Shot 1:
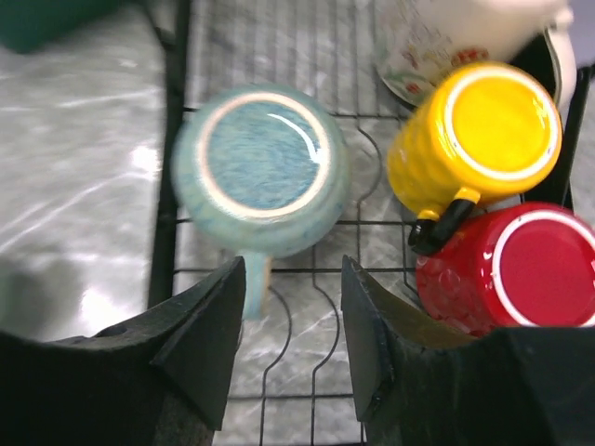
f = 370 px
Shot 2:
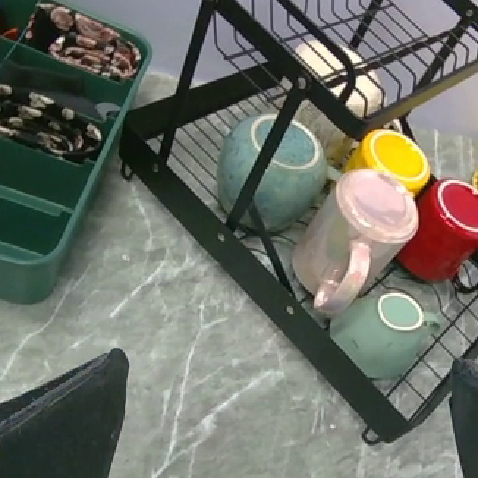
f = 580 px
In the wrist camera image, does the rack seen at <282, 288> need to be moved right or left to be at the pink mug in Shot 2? Right.
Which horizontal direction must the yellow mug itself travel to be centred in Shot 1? Left.
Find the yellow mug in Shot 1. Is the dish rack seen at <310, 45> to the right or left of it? Left.
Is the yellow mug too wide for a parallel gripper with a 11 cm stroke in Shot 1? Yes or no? No.
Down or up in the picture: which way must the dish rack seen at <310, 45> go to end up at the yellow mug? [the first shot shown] Down.
